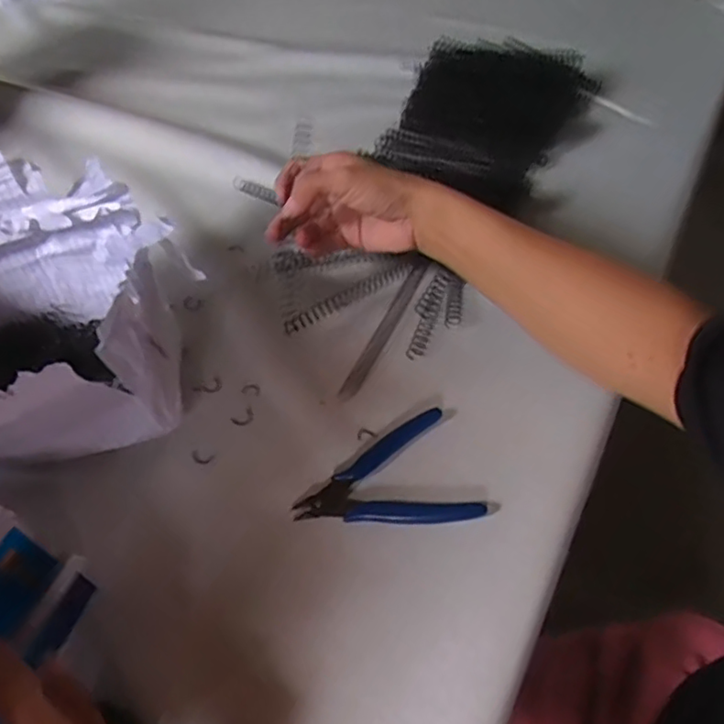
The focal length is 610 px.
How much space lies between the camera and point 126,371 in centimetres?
38.2

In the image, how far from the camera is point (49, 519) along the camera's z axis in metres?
0.417

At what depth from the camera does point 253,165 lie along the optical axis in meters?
0.626

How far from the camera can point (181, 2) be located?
1014 millimetres

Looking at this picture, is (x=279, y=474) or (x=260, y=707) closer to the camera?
(x=260, y=707)

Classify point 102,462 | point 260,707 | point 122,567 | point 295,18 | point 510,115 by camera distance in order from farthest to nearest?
point 295,18 → point 510,115 → point 102,462 → point 122,567 → point 260,707

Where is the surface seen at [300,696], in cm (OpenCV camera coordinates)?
(-3.5, 18.9, 34.6)

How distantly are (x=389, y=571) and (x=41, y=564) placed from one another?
0.199 meters

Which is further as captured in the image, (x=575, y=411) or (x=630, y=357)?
(x=575, y=411)

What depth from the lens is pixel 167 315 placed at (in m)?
0.452

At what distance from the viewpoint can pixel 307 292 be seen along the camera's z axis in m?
0.545

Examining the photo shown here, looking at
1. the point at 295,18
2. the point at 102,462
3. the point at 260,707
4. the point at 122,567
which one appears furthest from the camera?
the point at 295,18

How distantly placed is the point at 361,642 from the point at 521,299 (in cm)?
23.8

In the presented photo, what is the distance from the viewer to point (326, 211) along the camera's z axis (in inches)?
18.90

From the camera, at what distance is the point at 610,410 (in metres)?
0.415

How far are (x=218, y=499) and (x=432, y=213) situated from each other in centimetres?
24.6

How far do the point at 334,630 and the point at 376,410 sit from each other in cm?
15.8

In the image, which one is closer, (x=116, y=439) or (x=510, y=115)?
(x=116, y=439)

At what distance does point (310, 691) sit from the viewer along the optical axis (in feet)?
1.138

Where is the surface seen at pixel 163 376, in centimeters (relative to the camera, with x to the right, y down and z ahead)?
(-13.6, 1.0, 42.0)

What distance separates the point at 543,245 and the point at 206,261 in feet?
1.006

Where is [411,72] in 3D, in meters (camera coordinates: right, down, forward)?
(0.056, -0.329, 0.698)

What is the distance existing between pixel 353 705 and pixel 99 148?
601 mm
